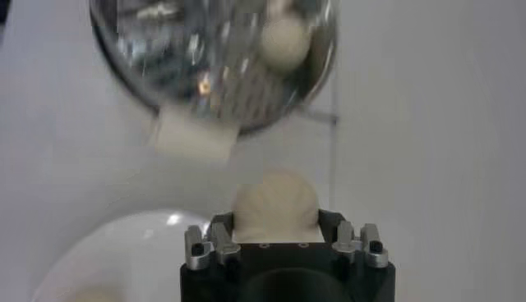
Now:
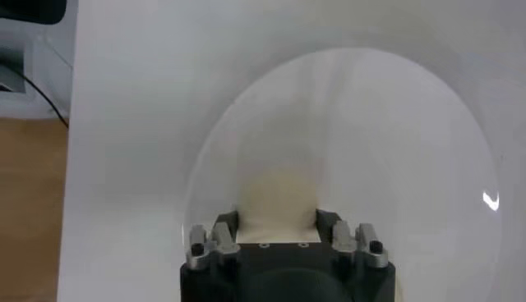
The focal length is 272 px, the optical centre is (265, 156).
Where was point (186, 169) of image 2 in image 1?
[33, 289]
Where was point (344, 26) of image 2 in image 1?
[156, 188]
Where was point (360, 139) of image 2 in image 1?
[161, 257]
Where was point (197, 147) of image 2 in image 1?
[44, 273]
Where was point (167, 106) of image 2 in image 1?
[23, 248]
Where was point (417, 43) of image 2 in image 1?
[205, 193]
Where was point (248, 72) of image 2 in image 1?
[86, 222]
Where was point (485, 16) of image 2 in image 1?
[251, 174]
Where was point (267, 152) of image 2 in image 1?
[93, 272]
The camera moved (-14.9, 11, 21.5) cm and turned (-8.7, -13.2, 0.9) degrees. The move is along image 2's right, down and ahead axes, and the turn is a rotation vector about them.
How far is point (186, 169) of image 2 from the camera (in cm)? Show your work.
Same point in image 1: (33, 289)
Lens distortion: small
Corrected for the turn = (33, 289) rotated by (8.7, 13.2, -0.9) degrees = (135, 229)
Shift in y = 229 - 169 = 60 px
Pixels from centre = 229 - 156 = 73 px
Depth = (focal length × move down - pixels from centre × move ahead) / shift = (272 × 11 - 73 × 21.5) / 60 = (2992 - 1569.5) / 60 = 1422.5 / 60 = 23.7 cm
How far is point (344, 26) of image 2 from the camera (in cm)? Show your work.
Same point in image 1: (156, 188)
Lens distortion: small
Corrected for the turn = (156, 188) rotated by (8.7, 13.2, -0.9) degrees = (224, 147)
Shift in y = 147 - 26 = 121 px
Pixels from centre = 147 - 156 = -9 px
Depth = (focal length × move down - pixels from centre × move ahead) / shift = (272 × 11 - (-9) × 21.5) / 121 = (2992 - (-193.5)) / 121 = 3185.5 / 121 = 26.3 cm
